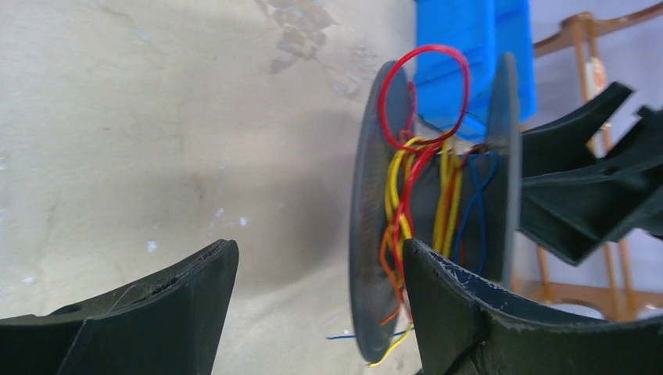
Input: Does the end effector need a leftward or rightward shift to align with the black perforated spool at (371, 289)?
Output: Right
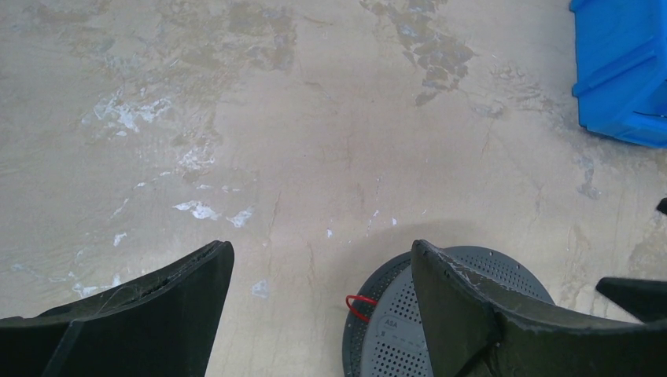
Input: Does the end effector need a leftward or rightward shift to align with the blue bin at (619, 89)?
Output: Right
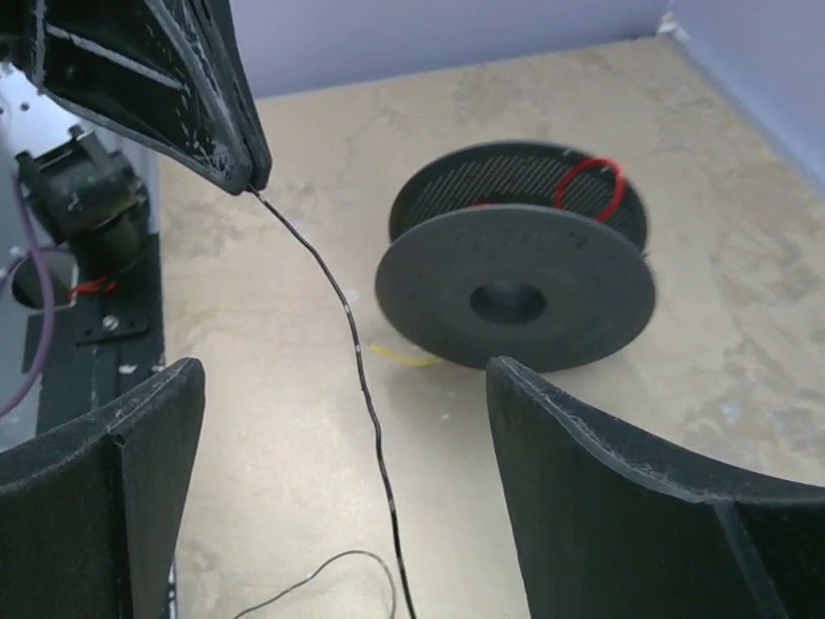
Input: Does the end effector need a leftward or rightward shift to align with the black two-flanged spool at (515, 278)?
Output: Right
